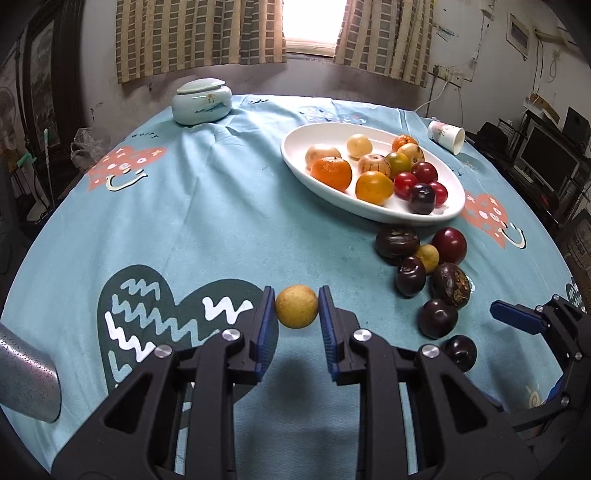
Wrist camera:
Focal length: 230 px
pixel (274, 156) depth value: 30.1 centimetres
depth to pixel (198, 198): 23.2 centimetres
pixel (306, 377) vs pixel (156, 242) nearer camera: pixel (306, 377)
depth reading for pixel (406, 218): 18.4 centimetres
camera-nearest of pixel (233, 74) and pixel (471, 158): pixel (471, 158)
